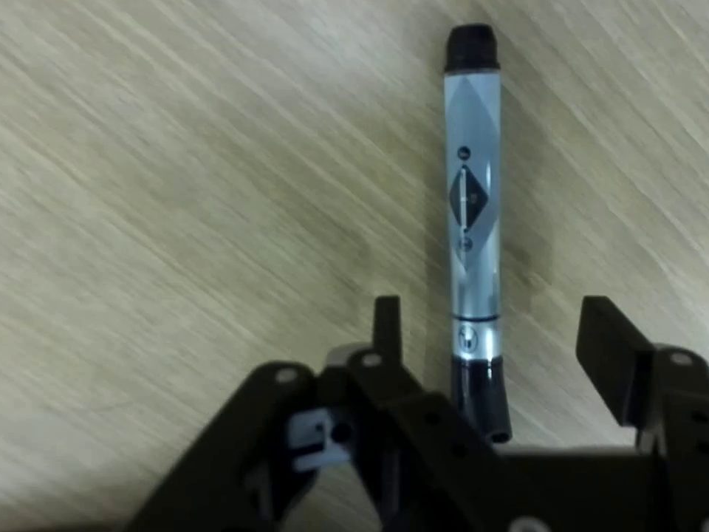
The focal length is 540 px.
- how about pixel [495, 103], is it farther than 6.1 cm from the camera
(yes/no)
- Yes
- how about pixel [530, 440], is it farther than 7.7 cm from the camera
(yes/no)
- Yes
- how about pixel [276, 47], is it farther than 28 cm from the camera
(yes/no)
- No
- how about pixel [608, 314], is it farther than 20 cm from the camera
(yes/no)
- No
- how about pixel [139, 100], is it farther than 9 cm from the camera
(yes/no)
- Yes
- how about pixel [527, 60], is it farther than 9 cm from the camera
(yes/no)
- Yes
